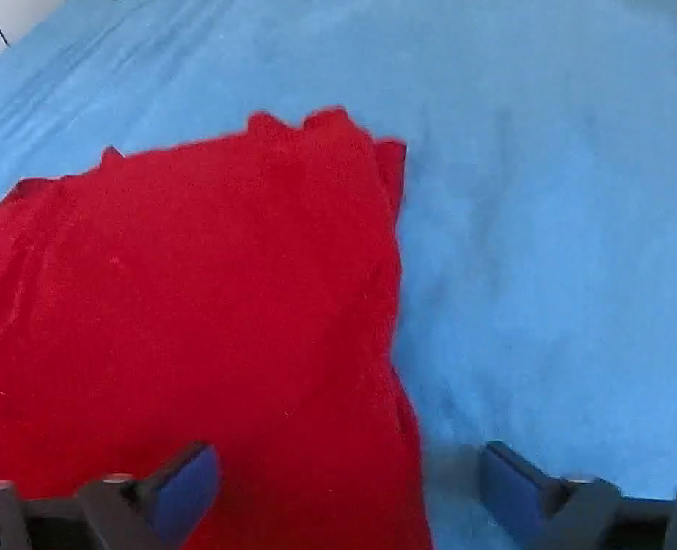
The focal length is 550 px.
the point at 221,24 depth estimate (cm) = 55.3
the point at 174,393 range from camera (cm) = 16.1
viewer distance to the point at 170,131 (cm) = 35.3
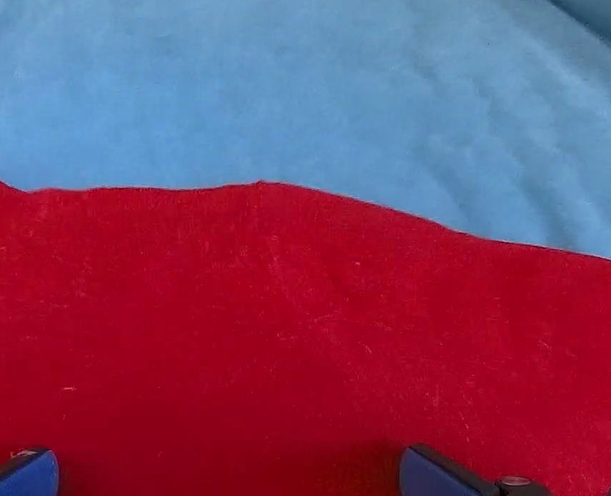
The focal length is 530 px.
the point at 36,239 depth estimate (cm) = 19.0
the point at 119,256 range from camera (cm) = 18.5
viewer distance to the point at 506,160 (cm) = 26.8
